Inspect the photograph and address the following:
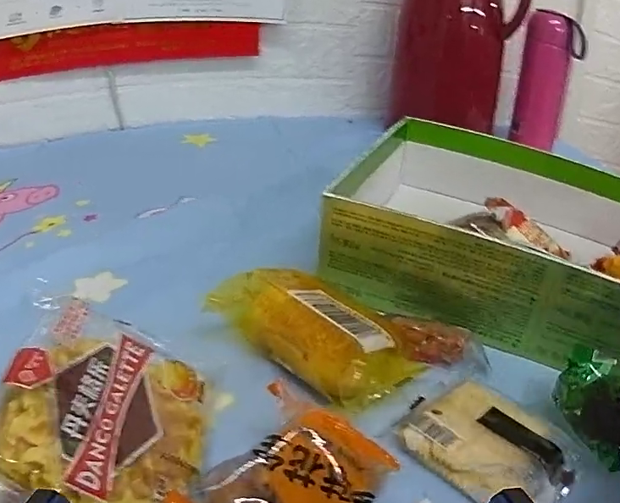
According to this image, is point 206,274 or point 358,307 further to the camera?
point 206,274

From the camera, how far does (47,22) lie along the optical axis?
526 mm

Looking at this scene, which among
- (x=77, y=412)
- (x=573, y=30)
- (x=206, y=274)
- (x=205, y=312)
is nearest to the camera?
(x=77, y=412)

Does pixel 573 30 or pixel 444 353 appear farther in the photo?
pixel 573 30

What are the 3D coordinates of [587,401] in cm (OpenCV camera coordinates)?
(13.3, 6.5, 21.4)

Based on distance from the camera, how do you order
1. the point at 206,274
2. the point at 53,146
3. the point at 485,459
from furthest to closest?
the point at 53,146 > the point at 206,274 > the point at 485,459

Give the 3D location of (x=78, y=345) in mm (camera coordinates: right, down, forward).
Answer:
(-95, 36, 197)

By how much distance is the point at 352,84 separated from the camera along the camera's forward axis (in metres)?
0.679

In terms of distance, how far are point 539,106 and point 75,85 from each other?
0.577 m

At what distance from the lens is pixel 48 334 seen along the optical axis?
19.4cm

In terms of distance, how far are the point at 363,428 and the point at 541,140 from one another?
20.35 inches

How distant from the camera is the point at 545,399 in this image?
0.862 feet

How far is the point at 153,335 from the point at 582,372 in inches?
9.21

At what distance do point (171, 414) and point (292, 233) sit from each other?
0.717 ft

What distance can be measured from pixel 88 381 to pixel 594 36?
0.839m

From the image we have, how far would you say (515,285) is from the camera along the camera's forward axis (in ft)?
0.892

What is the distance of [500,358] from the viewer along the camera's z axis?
0.290 meters

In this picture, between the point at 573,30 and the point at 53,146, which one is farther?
the point at 53,146

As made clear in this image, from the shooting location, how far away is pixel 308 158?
21.72 inches

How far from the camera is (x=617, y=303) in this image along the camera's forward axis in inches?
9.76

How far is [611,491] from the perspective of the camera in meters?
0.208

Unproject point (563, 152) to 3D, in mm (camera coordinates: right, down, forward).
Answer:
(362, -155, 680)

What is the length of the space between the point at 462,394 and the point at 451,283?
67 mm
